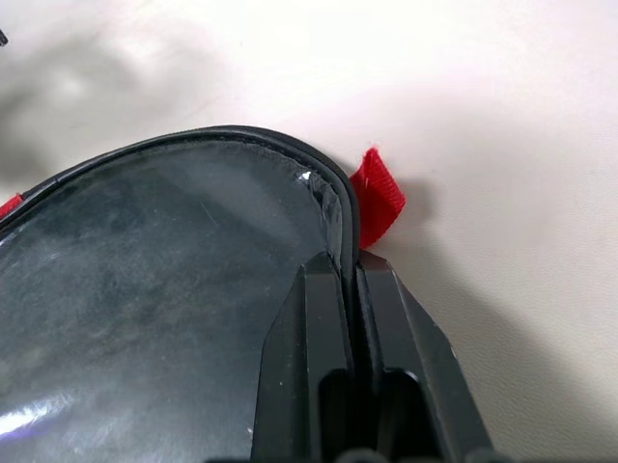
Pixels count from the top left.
Depth ordering question: the surface at (563, 243) in front of the surface at (178, 86) relative to the camera? Answer: Yes.
For the log: distance between the surface at (178, 86) and the surface at (265, 175) (mm)? Leave out the unit. Answer: 116
I want to know how far the surface at (127, 383) is from the camera. [mm] Leave out the unit. Answer: 104
How far is it from the surface at (238, 211) over to the surface at (204, 228) (mm)? Leave out the unit. Answer: 13
